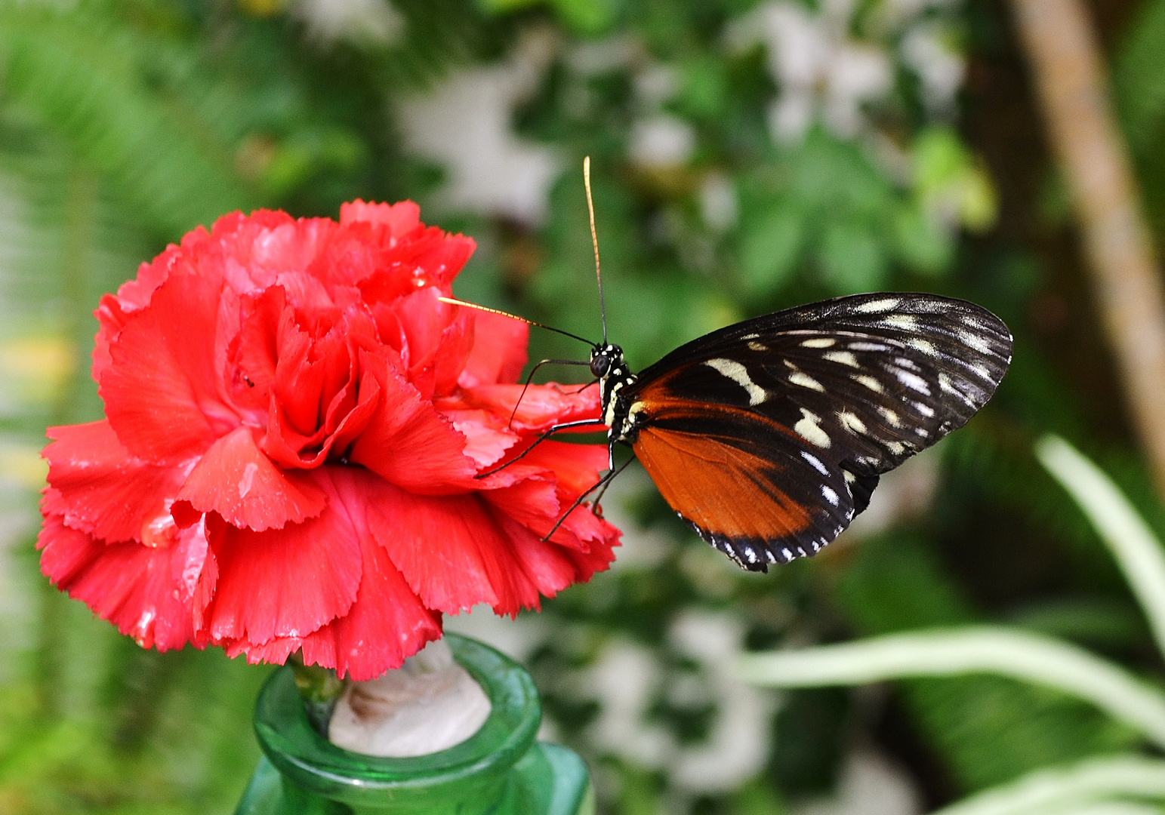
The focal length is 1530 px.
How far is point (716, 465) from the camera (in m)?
0.21
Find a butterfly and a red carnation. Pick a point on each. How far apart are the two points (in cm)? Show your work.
Butterfly: pixel (793, 411), depth ~ 19.6 cm
Red carnation: pixel (312, 448), depth ~ 16.3 cm
Offset across the image ~ 5.6 cm
Depth offset = 19.6 - 16.3 = 3.3 cm
Straight-line distance = sqrt(offset across the image**2 + depth offset**2) = sqrt(5.6**2 + 3.3**2) = 6.5 cm
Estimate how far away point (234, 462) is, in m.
0.15
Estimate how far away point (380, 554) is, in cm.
15.6
